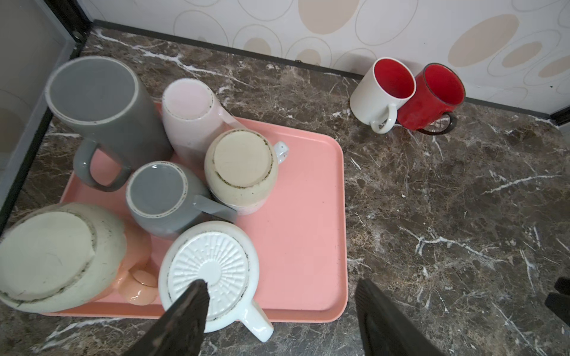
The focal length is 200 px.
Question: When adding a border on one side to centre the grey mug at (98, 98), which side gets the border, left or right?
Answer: Left

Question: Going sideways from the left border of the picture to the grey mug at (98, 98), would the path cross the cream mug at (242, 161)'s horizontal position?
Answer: No

